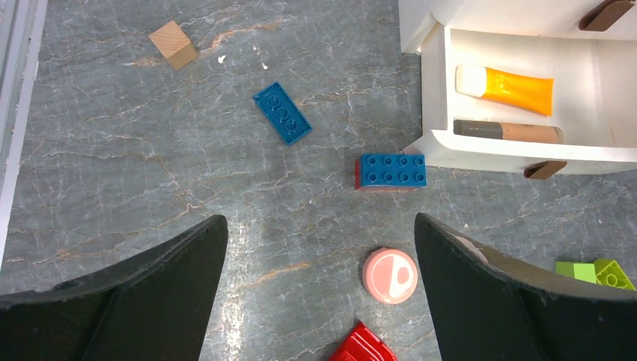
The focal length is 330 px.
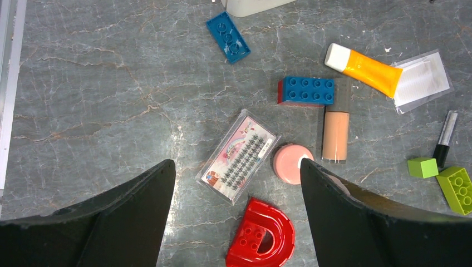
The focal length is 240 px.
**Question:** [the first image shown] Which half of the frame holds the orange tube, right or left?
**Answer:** right

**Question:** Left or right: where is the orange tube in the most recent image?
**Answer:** right

